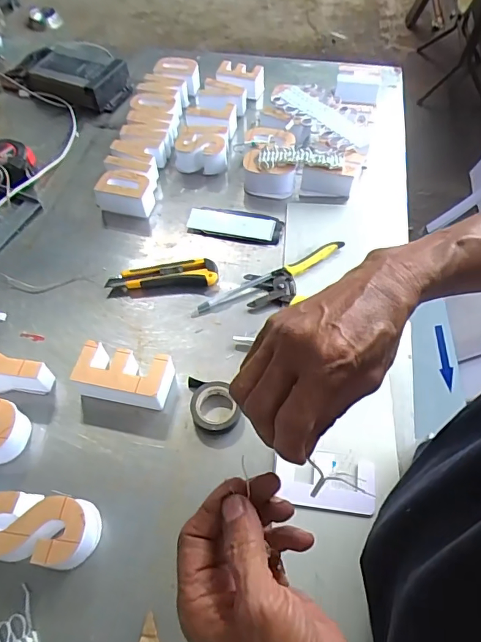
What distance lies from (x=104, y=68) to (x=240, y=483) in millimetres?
872

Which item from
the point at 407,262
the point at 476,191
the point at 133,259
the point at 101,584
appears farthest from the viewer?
the point at 476,191

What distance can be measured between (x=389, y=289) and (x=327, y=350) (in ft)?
0.218

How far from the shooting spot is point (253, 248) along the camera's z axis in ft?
2.311

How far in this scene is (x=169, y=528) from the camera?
1.607ft

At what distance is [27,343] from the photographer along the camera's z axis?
2.051ft

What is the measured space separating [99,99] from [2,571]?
2.628ft

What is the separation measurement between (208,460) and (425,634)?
303 millimetres

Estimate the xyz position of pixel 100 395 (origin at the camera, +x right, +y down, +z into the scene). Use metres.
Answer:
(-0.178, 0.095, 0.584)

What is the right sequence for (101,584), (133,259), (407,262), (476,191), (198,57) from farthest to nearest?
(476,191), (198,57), (133,259), (101,584), (407,262)

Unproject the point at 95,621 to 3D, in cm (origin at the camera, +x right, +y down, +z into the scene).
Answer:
(-14.2, 29.5, 45.3)

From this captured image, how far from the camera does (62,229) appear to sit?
0.743m

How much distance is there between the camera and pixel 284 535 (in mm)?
296

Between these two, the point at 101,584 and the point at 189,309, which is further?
the point at 189,309

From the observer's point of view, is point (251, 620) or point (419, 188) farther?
point (419, 188)

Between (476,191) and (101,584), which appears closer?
(101,584)

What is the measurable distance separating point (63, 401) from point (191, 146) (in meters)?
0.463

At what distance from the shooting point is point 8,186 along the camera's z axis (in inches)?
29.83

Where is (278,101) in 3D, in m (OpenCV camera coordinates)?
(0.067, -0.391, 0.818)

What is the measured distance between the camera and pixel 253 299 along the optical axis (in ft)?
2.110

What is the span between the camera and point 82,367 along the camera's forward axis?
55.5 centimetres

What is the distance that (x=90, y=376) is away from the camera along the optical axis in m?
0.550

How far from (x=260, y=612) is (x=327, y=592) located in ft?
0.868
